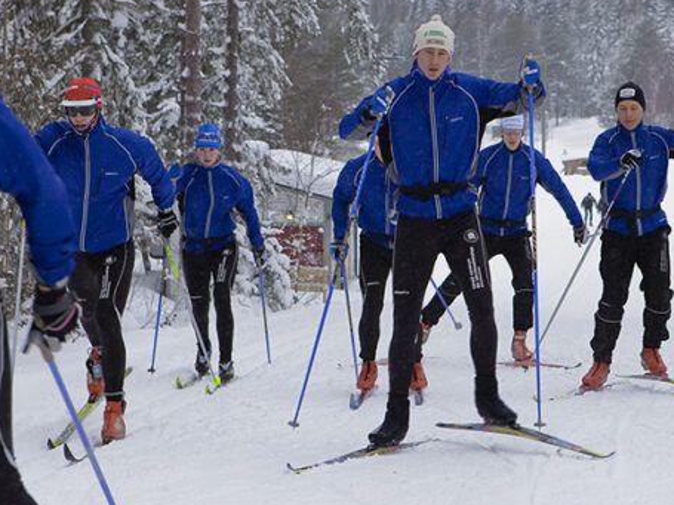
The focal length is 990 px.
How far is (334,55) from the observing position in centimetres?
3384

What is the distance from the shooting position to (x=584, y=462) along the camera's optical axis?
529 cm

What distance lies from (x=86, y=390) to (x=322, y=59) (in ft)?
85.9

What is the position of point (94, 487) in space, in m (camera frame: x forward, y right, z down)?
(5.32, -1.28, 1.26)

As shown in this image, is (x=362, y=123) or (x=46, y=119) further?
(x=46, y=119)

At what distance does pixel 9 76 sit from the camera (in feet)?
40.1

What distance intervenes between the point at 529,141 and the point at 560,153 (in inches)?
2330

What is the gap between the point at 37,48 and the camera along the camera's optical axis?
12827 millimetres

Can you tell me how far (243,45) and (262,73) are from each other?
0.74 metres

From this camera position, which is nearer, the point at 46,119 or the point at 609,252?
the point at 609,252

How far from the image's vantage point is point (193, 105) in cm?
1518

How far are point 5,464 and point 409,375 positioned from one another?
3.12 m

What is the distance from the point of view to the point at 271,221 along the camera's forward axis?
76.3 ft

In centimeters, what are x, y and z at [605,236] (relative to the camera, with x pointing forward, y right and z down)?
(772, 213, -13)

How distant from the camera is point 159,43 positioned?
59.0 ft

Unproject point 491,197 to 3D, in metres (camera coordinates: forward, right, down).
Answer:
(9.35, 1.47, -0.52)

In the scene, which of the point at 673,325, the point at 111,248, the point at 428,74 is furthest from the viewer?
the point at 673,325

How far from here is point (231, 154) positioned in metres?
17.0

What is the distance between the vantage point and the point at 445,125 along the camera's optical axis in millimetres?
5585

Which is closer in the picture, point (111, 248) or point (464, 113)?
point (464, 113)

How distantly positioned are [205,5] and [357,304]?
20.3ft

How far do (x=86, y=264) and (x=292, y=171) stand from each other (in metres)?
22.7

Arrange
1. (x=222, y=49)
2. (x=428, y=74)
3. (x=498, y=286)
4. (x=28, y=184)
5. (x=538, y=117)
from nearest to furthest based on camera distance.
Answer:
(x=28, y=184), (x=428, y=74), (x=222, y=49), (x=498, y=286), (x=538, y=117)
